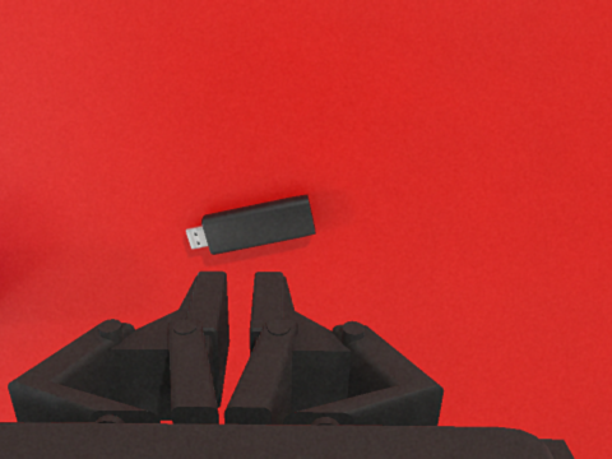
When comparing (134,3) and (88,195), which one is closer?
(134,3)

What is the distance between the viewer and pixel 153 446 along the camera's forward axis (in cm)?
7.9

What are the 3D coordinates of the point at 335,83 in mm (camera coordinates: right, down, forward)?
(10, -48, 187)

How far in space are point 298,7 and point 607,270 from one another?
149 mm

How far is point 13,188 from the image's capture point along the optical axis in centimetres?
19.9

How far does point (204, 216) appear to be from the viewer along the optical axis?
0.200 meters

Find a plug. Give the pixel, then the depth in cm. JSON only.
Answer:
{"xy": [254, 226], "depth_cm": 19.8}

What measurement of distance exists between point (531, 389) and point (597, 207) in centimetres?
8.2

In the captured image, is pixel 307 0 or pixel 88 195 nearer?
pixel 307 0

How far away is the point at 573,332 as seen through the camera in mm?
227

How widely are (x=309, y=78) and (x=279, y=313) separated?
0.095 meters

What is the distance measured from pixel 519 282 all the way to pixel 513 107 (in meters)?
0.067

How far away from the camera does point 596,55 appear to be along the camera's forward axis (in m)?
0.185

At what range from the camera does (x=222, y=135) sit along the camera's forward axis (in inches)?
7.59

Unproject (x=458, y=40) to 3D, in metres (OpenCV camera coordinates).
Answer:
(0.049, -0.061, 0.182)

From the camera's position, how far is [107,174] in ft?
0.647

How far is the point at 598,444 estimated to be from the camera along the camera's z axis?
250 millimetres
